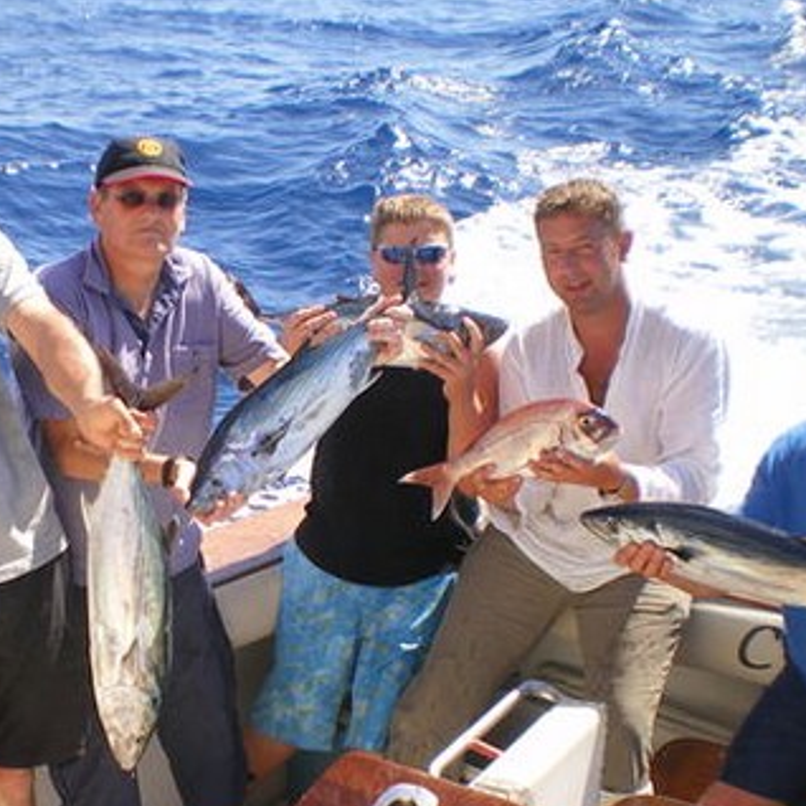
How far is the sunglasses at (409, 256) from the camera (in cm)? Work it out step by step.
Endpoints: (379, 254), (448, 251)
True size ≈ 12.9 cm
Size in the image = √((448 − 379)² + (254 − 251)²) = 69 px
Focal length ≈ 1660 px
Distance = focal length × true size ÷ size in the image = 1660 × 12.9 ÷ 69 = 310.3 cm
